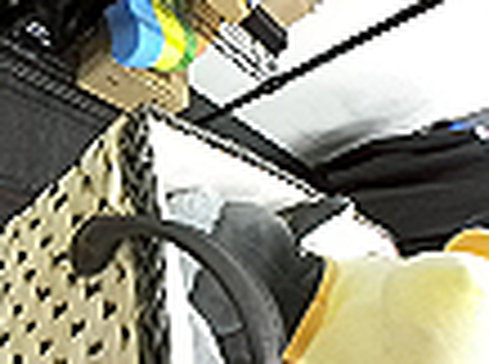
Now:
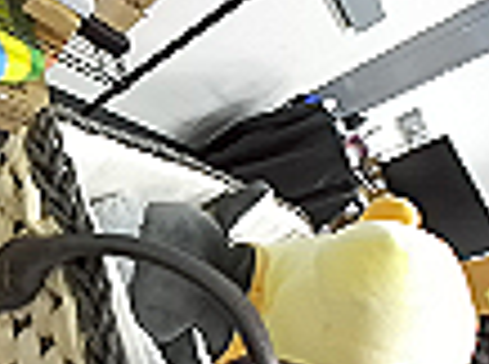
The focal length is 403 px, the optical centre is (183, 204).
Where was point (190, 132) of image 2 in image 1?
[308, 146]
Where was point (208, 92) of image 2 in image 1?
[340, 105]
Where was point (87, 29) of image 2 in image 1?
[253, 19]
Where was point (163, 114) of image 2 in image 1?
[285, 123]
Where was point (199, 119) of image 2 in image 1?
[323, 132]
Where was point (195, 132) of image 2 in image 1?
[314, 146]
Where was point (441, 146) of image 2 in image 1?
out of view
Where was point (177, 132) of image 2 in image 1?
[294, 144]
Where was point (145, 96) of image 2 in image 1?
[271, 102]
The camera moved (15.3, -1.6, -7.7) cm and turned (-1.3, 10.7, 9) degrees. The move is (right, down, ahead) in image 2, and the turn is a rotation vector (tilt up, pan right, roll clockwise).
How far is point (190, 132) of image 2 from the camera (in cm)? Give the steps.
Same point in image 1: (308, 146)
Lens distortion: small
With the camera's turn undone = (308, 146) rotated by (1.3, -10.7, -9) degrees = (219, 126)
Shift in x = 219 − 190 = 29 px
Pixels from centre = 219 − 183 = 36 px
Depth = (focal length × move right − pixels from centre × move ahead) ÷ shift = (403 × 15.3 − 36 × (-7.7)) ÷ 29 = (6165.9 − (-277.2)) ÷ 29 = 6443.1 ÷ 29 = 222.2 cm
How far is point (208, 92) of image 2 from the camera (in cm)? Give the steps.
Same point in image 1: (340, 105)
Lens distortion: small
With the camera's turn undone = (340, 105) rotated by (1.3, -10.7, -9) degrees = (242, 84)
Shift in x = 242 − 208 = 34 px
Pixels from centre = 242 − 183 = 59 px
Depth = (focal length × move right − pixels from centre × move ahead) ÷ shift = (403 × 15.3 − 59 × (-7.7)) ÷ 34 = (6165.9 − (-454.3)) ÷ 34 = 6620.2 ÷ 34 = 194.7 cm
